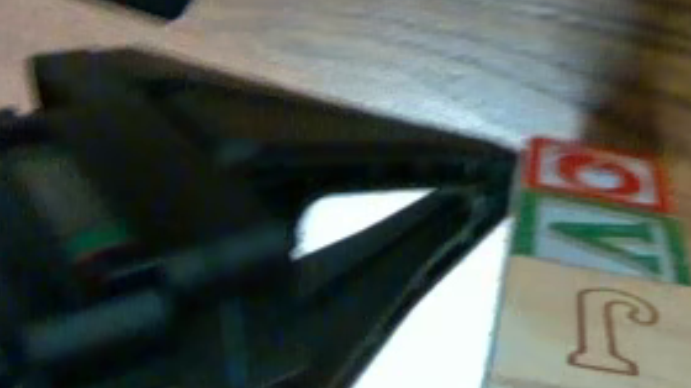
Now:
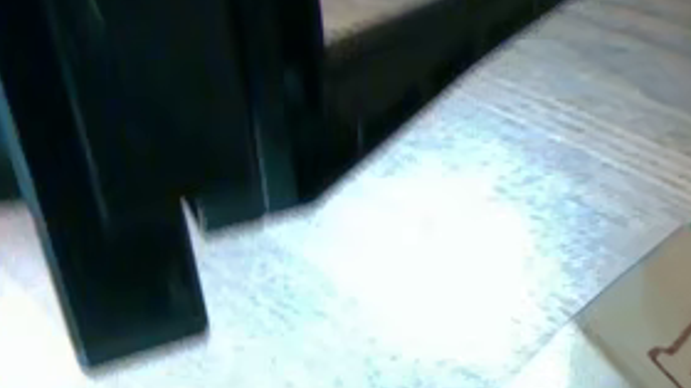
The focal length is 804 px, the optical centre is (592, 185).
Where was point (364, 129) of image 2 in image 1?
moved
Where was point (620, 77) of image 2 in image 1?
[459, 103]
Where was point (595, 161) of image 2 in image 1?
hidden
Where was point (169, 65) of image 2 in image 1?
moved
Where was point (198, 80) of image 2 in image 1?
moved
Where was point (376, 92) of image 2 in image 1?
moved
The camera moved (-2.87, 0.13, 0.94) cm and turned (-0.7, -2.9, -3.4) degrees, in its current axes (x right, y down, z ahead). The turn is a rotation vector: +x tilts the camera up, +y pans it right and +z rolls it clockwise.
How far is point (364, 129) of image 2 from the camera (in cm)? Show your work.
Same point in image 1: it moved, so can't triangulate
Depth ≈ 13.0 cm
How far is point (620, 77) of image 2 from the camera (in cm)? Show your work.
Same point in image 1: (459, 103)
Lens distortion: small
Corrected for the turn = (459, 103) rotated by (0.7, 2.9, 3.4) degrees = (506, 87)
Shift in x = 506 − 620 = -114 px
Pixels from centre = 506 − 592 = -86 px
Depth = (focal length × move right − pixels from centre × move ahead) / shift = (804 × (-2.87) − (-86) × 0.94) / (-114) = (-2307.48 − (-80.84)) / (-114) = -2226.64 / (-114) = 19.5 cm
